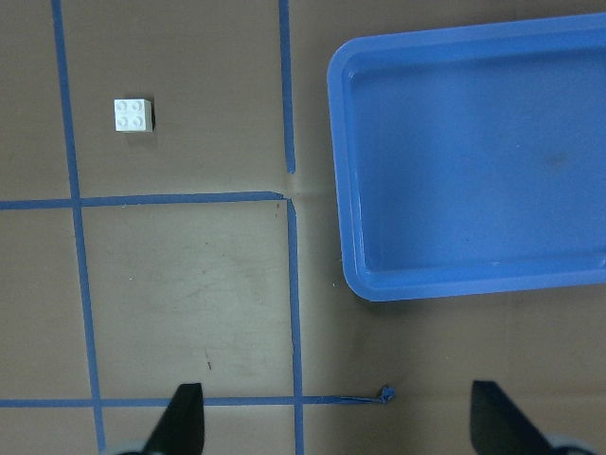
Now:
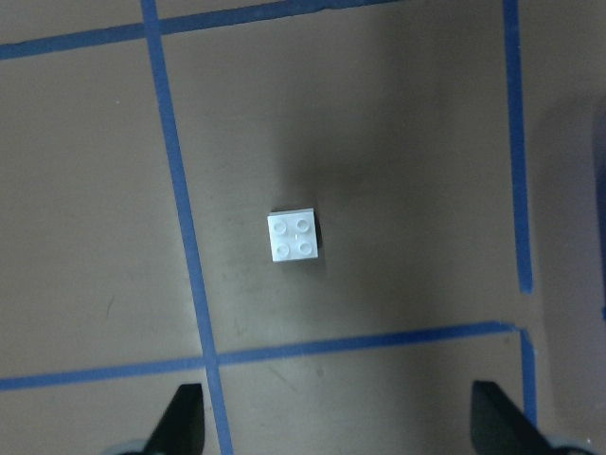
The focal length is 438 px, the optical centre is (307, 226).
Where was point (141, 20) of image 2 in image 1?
out of view
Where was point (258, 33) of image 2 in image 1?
out of view
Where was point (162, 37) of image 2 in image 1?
out of view
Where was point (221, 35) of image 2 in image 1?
out of view
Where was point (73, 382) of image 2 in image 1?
out of view
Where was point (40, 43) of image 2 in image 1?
out of view
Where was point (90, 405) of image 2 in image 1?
out of view
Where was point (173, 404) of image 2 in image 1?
on the gripper
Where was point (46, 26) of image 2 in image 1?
out of view
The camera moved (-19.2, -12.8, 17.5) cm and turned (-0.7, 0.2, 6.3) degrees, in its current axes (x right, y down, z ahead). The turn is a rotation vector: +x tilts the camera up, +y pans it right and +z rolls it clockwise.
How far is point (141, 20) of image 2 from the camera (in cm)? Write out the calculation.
Same point in image 1: out of view, so can't triangulate
Depth ≈ 28.4 cm
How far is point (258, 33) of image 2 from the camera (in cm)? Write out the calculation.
Same point in image 1: out of view, so can't triangulate
Depth ≈ 28.2 cm
